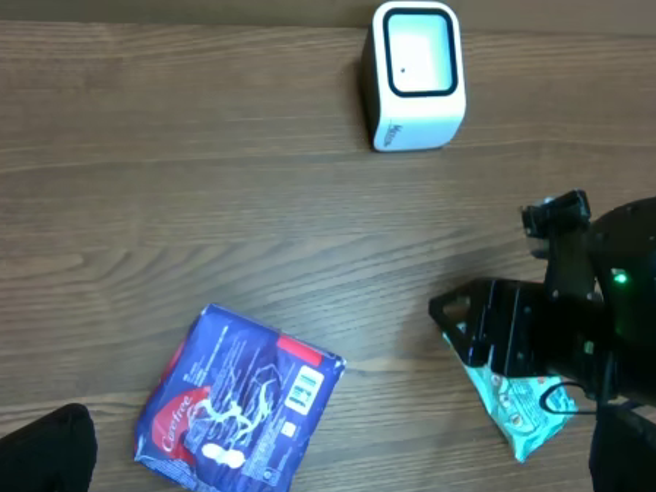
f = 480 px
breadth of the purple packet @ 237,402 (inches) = 4.6
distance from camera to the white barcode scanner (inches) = 17.7
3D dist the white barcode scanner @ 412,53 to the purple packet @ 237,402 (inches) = 13.8
